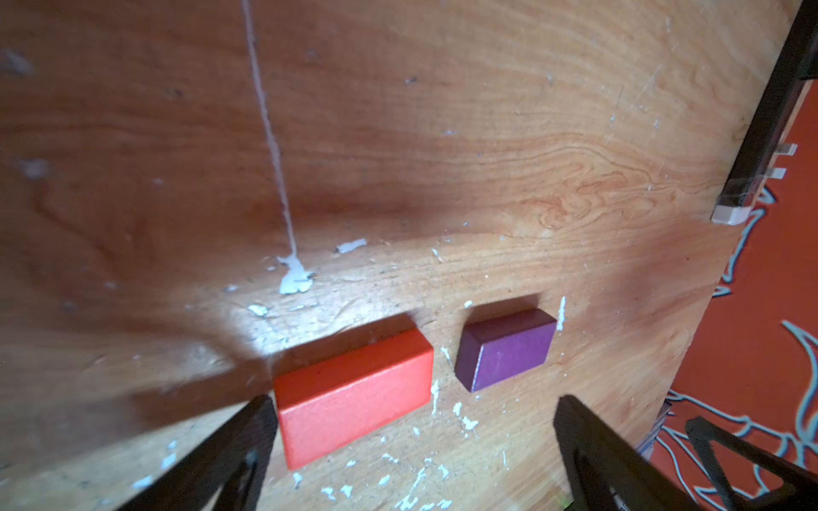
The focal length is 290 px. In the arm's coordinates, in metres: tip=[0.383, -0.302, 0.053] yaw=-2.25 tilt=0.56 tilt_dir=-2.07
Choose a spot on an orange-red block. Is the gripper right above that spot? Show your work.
Orange-red block: at (353, 394)
Spot straight below the gripper: (389, 375)
Gap right in the image ≈ -0.014 m
Gap up in the image ≈ -0.001 m
Image right, in the arm's axes = (cos(yaw), sin(yaw)) = (cos(-2.25), sin(-2.25)) = (-0.628, -0.778)
Image up, in the arm's axes = (-sin(yaw), cos(yaw)) = (0.778, -0.628)
Move = gap right * image right + gap up * image up = -0.014 * (-0.628, -0.778) + (-0.001) * (0.778, -0.628) = (0.008, 0.012) m
Goal = tip + move = (0.383, -0.302) + (0.008, 0.012) = (0.391, -0.290) m
Distance to move = sqrt(0.008^2 + 0.012^2) = 0.014 m
Lined up (within 0.02 m)? 0.014 < 0.02, so yes
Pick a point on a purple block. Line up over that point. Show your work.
Purple block: at (507, 349)
Spot straight below the gripper: (389, 375)
Gap right in the image ≈ 0.066 m
Gap up in the image ≈ -0.017 m, after correcting for the viewing angle (in raw pixels, the point is above the landing spot)
Image right, in the arm's axes = (cos(yaw), sin(yaw)) = (cos(-2.25), sin(-2.25)) = (-0.628, -0.778)
Image up, in the arm's axes = (-sin(yaw), cos(yaw)) = (0.778, -0.628)
Move = gap right * image right + gap up * image up = 0.066 * (-0.628, -0.778) + (-0.017) * (0.778, -0.628) = (-0.055, -0.041) m
Goal = tip + move = (0.383, -0.302) + (-0.055, -0.041) = (0.328, -0.343) m
Distance to move = sqrt((-0.055)^2 + (-0.041)^2) = 0.069 m
Lined up already (within 0.02 m)? 0.069 >= 0.02, so no
